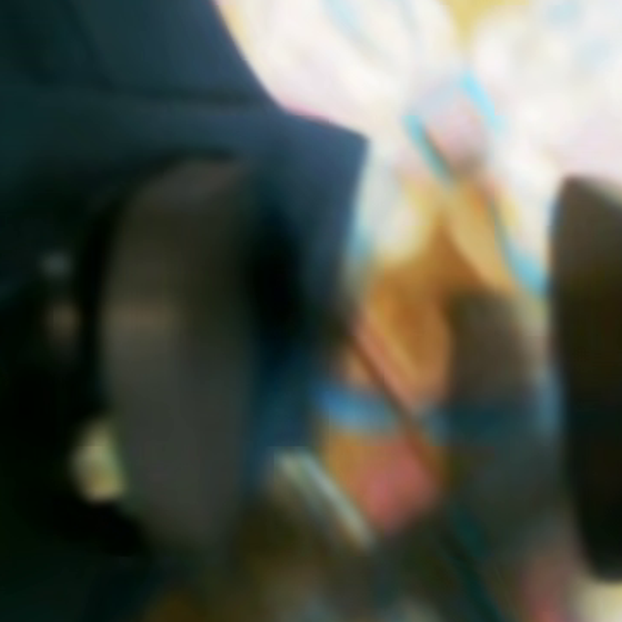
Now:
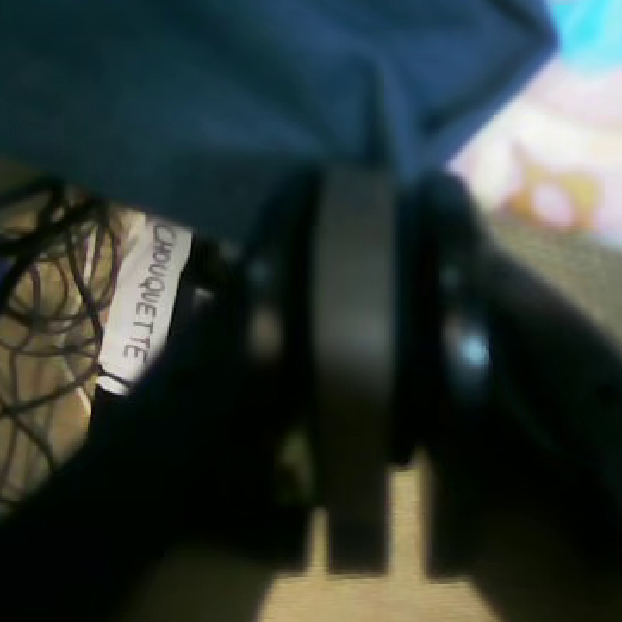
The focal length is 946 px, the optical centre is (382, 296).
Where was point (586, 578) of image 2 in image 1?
on the gripper
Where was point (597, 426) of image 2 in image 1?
on the gripper
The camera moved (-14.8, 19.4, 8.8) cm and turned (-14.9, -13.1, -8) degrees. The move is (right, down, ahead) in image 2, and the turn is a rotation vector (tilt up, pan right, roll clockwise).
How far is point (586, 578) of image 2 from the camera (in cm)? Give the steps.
Same point in image 1: it moves with the camera, so can't triangulate
Depth by eye ≈ 7.2 cm
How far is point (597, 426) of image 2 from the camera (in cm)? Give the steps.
Same point in image 1: it moves with the camera, so can't triangulate
Depth by eye ≈ 7.6 cm
